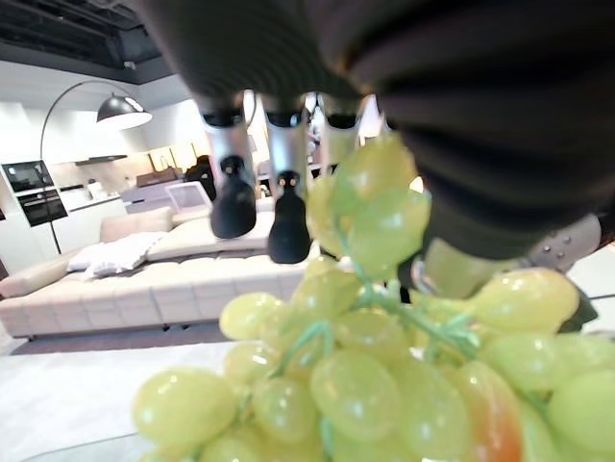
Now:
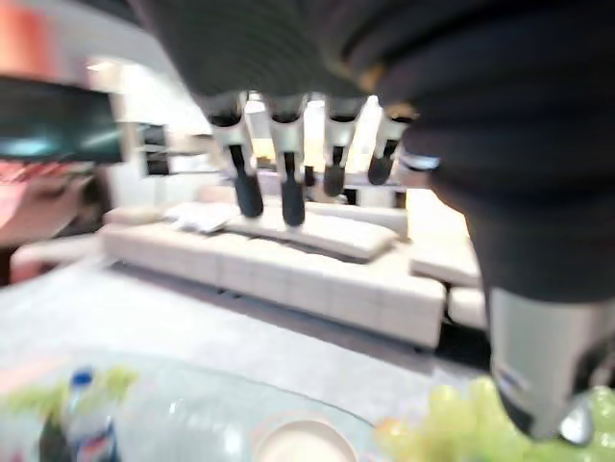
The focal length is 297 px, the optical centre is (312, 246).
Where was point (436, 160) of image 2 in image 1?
moved
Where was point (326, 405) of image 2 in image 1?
hidden
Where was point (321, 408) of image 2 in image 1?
hidden
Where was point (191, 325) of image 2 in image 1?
[146, 376]
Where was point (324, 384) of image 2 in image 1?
hidden
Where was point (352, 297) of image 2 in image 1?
hidden
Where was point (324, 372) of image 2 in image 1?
hidden
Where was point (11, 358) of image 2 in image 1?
out of view
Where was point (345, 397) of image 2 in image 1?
hidden
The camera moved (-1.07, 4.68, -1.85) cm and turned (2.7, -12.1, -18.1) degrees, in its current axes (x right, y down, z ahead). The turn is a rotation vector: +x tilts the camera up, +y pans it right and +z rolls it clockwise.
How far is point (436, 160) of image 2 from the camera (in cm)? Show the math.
Match in image 1: it moved, so can't triangulate
Depth ≈ 6.8 cm
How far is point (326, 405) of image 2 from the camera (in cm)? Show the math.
Match in image 1: hidden, so can't triangulate
Depth ≈ 66.6 cm
